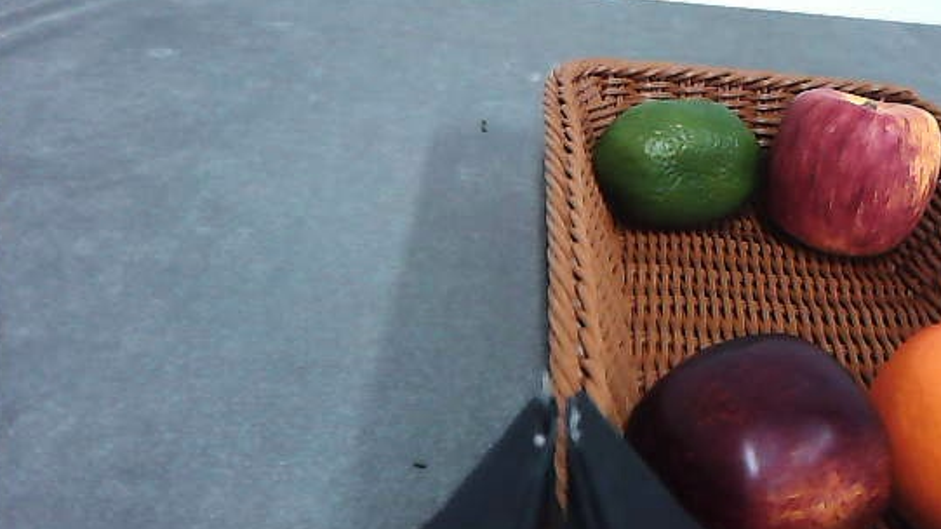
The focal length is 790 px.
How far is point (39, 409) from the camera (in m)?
0.259
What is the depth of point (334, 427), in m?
0.266
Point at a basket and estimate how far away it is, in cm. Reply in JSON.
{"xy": [639, 298], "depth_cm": 32.1}
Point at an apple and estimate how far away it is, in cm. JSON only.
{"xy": [854, 160], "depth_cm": 32.6}
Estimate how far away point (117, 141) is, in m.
0.406
